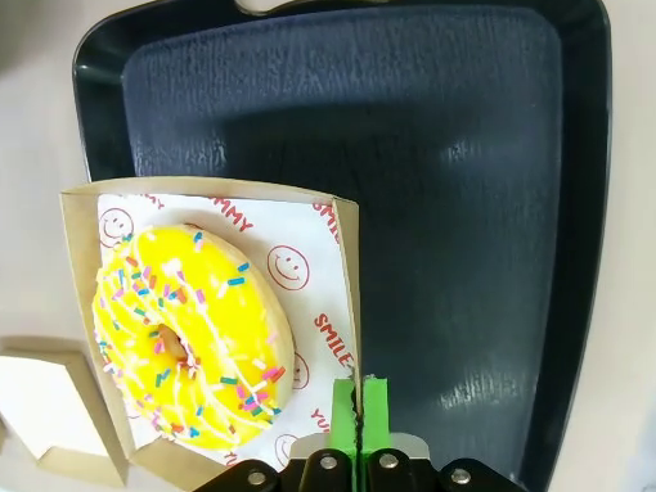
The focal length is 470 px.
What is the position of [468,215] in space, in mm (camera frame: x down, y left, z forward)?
(-18, -77, 247)

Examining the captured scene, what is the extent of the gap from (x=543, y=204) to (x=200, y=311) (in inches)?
7.46

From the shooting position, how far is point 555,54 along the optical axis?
0.210 meters

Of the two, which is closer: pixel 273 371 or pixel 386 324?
pixel 273 371

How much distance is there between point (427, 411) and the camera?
300 mm

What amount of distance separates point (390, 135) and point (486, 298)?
4.35 inches

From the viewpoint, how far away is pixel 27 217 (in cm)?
29.6

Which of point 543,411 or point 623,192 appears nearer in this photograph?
point 623,192

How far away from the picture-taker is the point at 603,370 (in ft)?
0.900

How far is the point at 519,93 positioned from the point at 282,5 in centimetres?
13.1

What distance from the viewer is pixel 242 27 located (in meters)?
0.231

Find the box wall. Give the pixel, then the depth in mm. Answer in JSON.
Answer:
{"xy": [350, 248], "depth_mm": 145}

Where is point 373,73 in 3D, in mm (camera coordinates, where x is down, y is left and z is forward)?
(-89, -23, 229)

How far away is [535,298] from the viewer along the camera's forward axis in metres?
0.258

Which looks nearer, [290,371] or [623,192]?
[290,371]

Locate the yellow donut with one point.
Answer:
(189, 335)

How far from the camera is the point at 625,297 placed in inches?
9.95

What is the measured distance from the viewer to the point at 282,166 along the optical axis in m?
0.255

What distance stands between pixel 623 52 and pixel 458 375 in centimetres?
22.2
